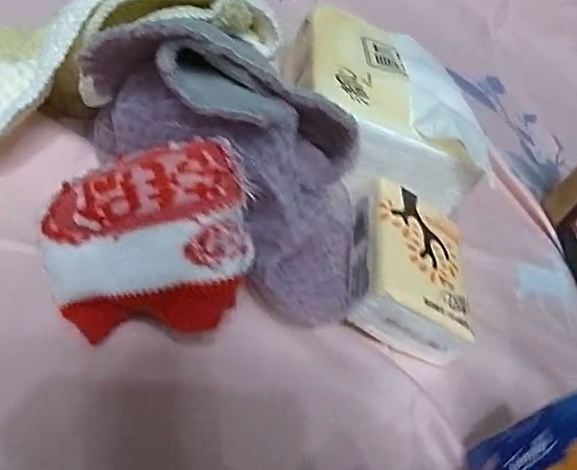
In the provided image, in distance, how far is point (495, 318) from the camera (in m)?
0.26

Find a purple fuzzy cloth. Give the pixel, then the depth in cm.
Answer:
(281, 181), 16.4 cm

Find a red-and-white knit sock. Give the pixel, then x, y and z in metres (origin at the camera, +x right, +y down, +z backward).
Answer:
(141,235), at (-0.042, -0.001, -0.153)

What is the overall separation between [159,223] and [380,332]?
0.10m

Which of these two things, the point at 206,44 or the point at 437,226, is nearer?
the point at 206,44

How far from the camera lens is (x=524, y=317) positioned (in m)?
0.27

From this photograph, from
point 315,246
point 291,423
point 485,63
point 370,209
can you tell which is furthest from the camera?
point 485,63

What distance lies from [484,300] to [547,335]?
0.04 meters

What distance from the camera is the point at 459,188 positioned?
258mm

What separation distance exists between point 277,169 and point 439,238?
0.335 feet

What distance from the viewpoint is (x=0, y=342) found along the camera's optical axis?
0.15 metres

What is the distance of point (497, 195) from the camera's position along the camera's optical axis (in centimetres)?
34.9

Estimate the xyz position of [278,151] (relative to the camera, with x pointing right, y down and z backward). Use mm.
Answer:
(-3, -25, -164)

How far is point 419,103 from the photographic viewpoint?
0.835 feet

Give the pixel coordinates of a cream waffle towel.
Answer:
[29,65]

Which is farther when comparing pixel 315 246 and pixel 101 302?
pixel 315 246

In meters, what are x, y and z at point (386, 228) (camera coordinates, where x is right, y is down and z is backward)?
(0.040, -0.003, -0.222)

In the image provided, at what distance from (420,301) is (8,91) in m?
0.18

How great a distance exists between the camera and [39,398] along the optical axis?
0.480 feet

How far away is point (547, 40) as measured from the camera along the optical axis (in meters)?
0.60
